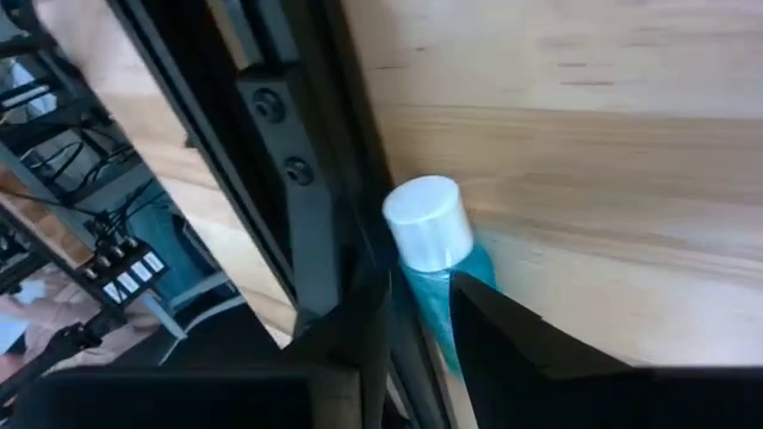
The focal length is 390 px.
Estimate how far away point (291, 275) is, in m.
0.18
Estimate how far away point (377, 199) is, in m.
0.12
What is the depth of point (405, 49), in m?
0.10
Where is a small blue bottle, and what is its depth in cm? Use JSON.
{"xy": [425, 213], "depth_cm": 10.9}
